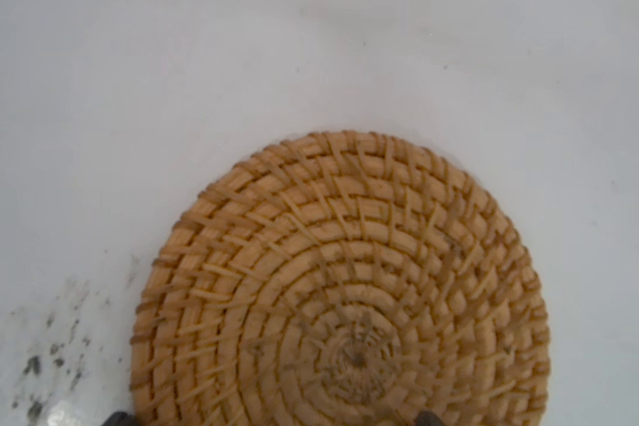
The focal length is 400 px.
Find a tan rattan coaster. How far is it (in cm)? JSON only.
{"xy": [341, 305], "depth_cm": 10.1}
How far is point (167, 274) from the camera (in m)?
0.097
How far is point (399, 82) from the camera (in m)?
0.107
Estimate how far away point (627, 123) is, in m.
0.114
